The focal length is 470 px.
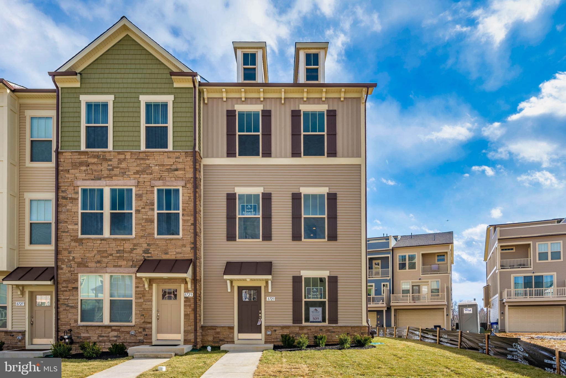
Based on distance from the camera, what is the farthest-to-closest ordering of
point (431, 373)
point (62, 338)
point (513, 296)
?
point (513, 296) > point (62, 338) > point (431, 373)

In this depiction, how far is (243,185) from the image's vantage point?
58.4ft

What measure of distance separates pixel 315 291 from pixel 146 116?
29.9 feet

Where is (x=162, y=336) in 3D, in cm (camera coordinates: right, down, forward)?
(-431, 523, 1658)

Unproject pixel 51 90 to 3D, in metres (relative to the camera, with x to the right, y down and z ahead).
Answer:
(-8.74, -3.71, 17.59)

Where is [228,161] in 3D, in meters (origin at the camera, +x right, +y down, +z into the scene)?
(-2.10, -1.05, 17.84)

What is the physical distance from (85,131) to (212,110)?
15.6ft

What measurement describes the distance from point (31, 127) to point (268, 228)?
9.86 m

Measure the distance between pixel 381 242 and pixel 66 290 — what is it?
30.6 meters

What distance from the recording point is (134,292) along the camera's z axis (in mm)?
16594

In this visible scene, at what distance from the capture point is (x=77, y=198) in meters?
16.9

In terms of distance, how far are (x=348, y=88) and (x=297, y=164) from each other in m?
3.53

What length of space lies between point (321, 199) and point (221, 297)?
5239mm

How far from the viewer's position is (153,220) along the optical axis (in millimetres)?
16844

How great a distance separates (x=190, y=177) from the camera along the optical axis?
55.6 ft

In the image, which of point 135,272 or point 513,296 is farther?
point 513,296

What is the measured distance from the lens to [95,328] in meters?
16.4

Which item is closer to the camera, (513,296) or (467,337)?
(467,337)

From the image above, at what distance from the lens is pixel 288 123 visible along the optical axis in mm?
18109

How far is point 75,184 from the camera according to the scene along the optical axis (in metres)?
16.9

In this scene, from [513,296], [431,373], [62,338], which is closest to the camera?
[431,373]

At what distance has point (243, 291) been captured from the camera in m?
17.5

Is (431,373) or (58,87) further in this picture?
(58,87)
